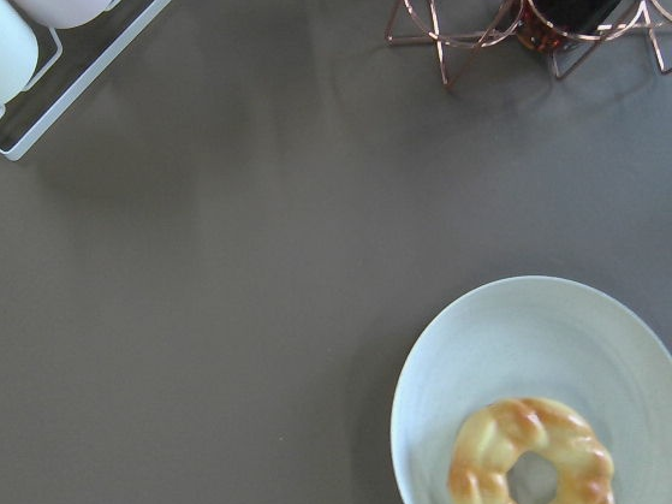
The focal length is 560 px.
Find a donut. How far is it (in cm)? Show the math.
Pixel: (512, 427)
Edges: (452, 457), (611, 457)
Size in the image = 611 - 452 = 159 px
True size ≈ 9.8 cm
Distance from the camera = focal length * true size / size in the image = 560 * 9.8 / 159 = 34.5 cm
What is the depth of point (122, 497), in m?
0.35
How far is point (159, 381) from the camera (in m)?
0.37
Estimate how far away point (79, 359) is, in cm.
37.1
